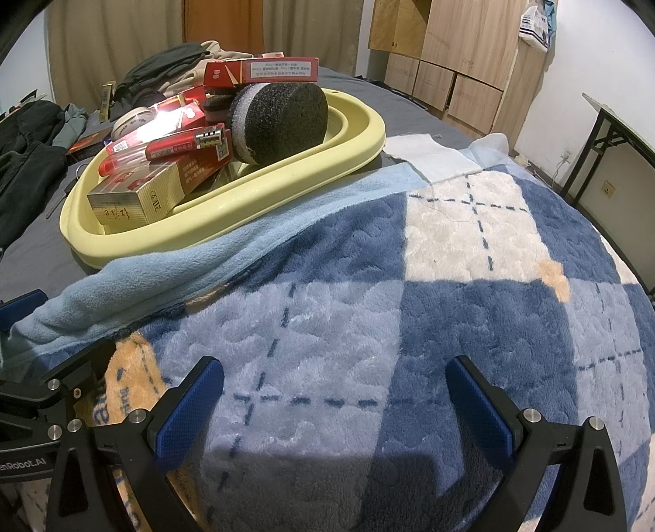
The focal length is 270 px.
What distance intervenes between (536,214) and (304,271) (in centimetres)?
18.0

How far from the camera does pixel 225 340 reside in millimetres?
109

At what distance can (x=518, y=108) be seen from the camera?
120.3 centimetres

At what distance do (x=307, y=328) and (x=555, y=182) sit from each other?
2.002 meters

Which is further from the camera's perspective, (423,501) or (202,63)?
(202,63)

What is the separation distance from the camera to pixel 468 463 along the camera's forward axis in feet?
0.236

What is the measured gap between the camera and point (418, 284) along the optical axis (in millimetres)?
125

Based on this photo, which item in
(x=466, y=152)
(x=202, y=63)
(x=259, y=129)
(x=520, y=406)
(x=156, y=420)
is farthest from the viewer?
(x=202, y=63)

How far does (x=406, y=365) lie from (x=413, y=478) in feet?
0.150

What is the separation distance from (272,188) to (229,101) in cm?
13.3

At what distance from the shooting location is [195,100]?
8.82 inches

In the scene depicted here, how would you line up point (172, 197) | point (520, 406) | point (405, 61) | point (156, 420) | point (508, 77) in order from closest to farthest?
point (156, 420) → point (520, 406) → point (172, 197) → point (508, 77) → point (405, 61)

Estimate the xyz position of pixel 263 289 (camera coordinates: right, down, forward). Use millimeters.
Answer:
(-30, 11, 126)

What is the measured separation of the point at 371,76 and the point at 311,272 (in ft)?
8.249

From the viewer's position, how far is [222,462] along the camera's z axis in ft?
0.245

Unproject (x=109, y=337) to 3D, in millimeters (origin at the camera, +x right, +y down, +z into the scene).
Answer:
(-111, 34, 103)

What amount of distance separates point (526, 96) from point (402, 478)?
2.021 meters

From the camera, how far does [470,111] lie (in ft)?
4.428

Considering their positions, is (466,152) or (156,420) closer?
(156,420)

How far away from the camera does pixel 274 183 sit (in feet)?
0.416

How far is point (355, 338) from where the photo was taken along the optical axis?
109mm

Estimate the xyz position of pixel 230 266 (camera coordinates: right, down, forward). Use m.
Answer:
(-0.044, 0.000, 0.120)

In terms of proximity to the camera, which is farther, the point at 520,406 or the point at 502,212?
the point at 502,212
